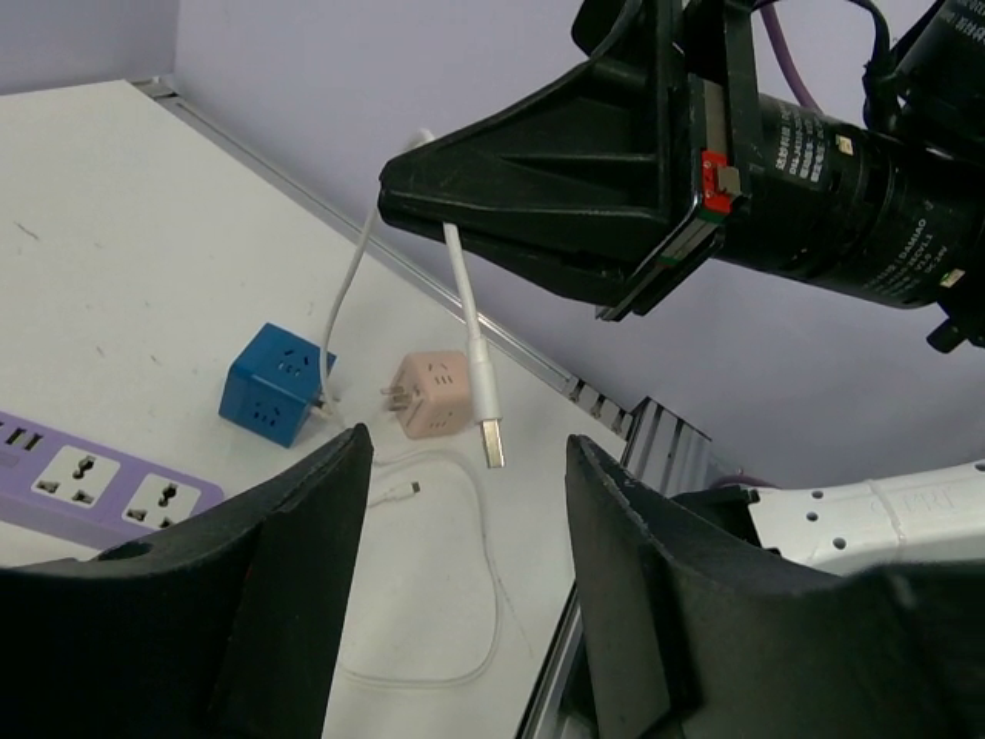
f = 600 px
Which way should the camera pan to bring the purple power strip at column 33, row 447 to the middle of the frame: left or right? left
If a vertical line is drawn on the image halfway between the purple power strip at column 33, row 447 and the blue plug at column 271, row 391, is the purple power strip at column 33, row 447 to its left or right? left
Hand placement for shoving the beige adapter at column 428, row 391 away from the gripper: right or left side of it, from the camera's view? right
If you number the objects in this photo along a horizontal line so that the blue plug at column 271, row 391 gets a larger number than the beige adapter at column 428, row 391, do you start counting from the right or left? right
